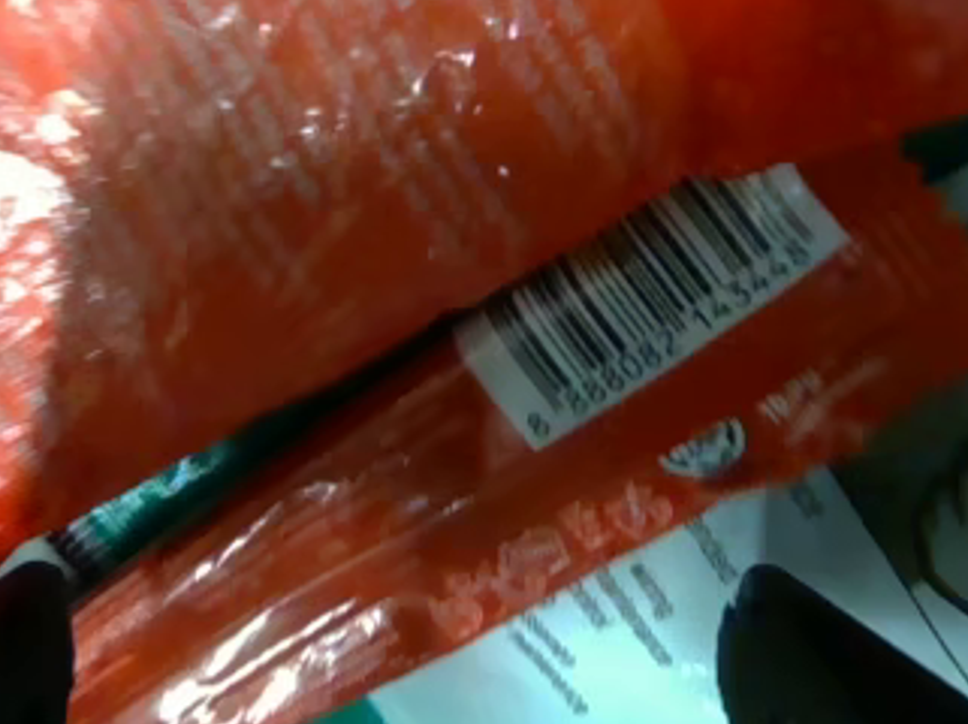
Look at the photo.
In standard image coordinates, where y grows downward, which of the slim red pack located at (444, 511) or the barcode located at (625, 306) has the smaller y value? the barcode
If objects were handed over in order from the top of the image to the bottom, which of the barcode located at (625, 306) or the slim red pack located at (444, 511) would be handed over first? the barcode
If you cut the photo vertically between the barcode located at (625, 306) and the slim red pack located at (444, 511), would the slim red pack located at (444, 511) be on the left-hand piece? yes
